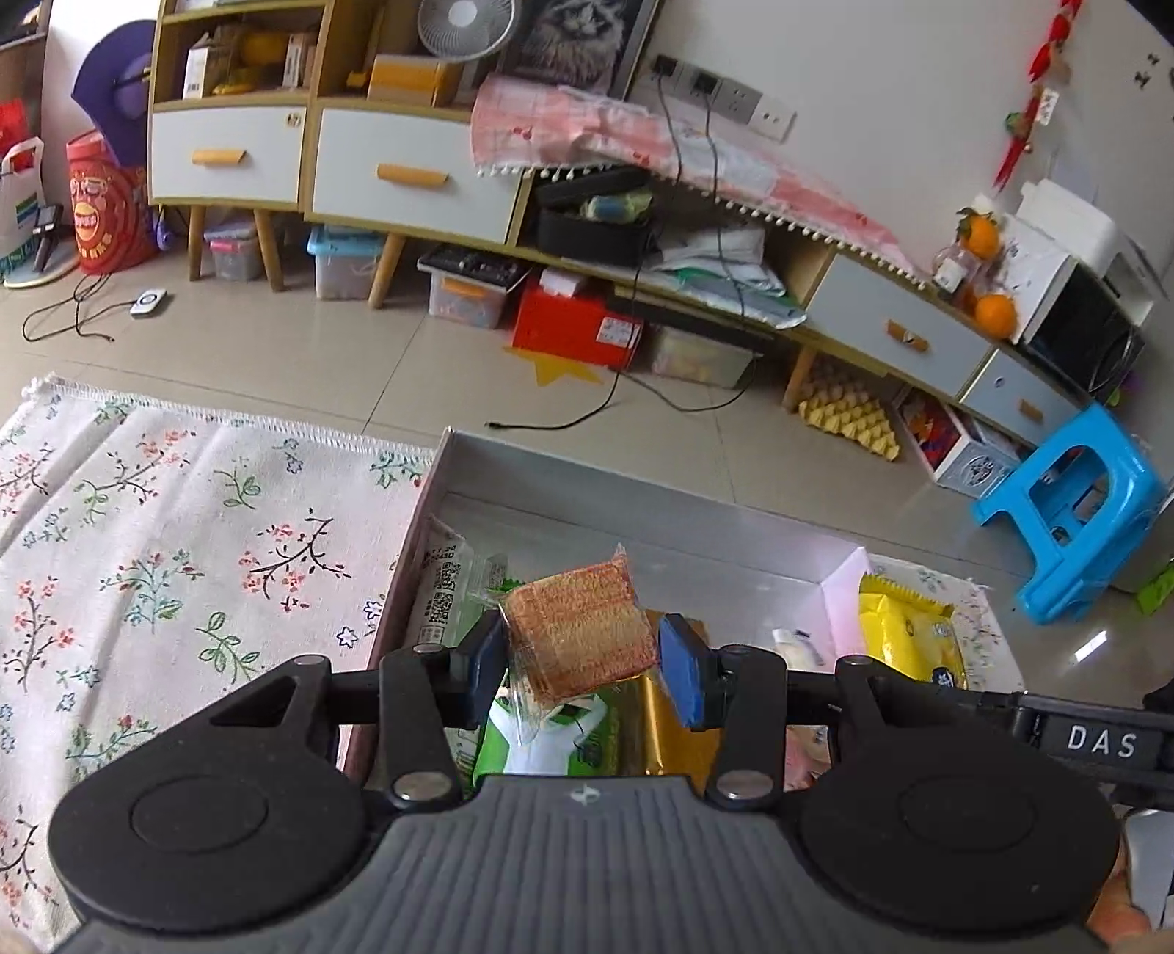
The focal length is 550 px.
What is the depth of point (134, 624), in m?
0.179
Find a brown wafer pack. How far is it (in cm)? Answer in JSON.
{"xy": [580, 632], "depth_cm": 14.7}
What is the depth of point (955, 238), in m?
0.939
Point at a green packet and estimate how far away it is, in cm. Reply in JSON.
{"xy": [547, 742], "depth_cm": 16.8}
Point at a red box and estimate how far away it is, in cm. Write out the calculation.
Position in the image: (577, 327)
Edges: (517, 314), (637, 343)
Size in the image = √((637 - 517)² + (343 - 314)²) = 123 px
Real size ≈ 22.4 cm
Distance from the camera = focal length × real size / size in the image = 550 × 22.4 / 123 = 100.2 cm
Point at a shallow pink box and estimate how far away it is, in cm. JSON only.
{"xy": [722, 539], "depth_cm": 30.2}
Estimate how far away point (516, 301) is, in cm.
100.9
